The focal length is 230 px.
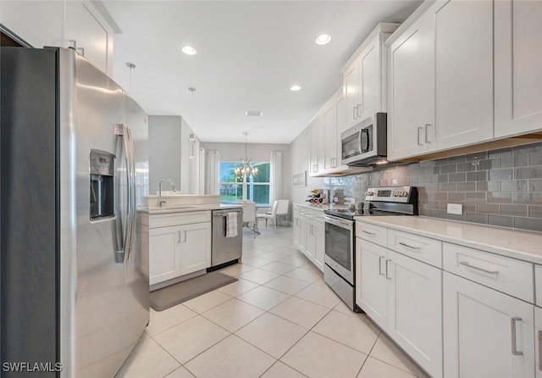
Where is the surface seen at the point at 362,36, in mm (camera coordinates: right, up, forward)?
(940, 1569, 2340)

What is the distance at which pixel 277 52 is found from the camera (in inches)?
104

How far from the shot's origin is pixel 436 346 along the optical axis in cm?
121

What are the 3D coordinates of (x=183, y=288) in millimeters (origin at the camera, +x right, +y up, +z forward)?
(-1001, -1136, 2588)

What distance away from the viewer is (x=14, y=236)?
0.95 m

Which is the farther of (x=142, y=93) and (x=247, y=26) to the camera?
(x=142, y=93)

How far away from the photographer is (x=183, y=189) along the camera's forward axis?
17.2ft

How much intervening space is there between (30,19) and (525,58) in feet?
8.19

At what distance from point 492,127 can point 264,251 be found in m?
3.65

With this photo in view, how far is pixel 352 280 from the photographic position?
210 cm

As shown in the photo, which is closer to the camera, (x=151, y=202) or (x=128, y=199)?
(x=128, y=199)

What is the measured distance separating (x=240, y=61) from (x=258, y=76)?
45cm

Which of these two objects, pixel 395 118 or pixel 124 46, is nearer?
pixel 395 118

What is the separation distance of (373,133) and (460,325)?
1.61 metres

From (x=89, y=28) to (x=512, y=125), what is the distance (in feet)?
9.26

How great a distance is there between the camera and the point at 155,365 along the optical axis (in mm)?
1460

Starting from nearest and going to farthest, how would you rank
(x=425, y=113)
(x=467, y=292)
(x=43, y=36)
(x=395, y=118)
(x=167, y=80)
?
1. (x=467, y=292)
2. (x=43, y=36)
3. (x=425, y=113)
4. (x=395, y=118)
5. (x=167, y=80)

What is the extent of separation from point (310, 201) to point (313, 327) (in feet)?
9.19

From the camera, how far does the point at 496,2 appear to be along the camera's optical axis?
3.89ft

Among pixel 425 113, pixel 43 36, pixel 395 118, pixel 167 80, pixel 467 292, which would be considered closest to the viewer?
pixel 467 292

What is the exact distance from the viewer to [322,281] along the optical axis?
9.28 feet

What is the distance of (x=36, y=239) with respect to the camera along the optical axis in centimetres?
96

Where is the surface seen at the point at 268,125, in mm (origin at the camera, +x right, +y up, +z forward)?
(-53, 1607, 5695)
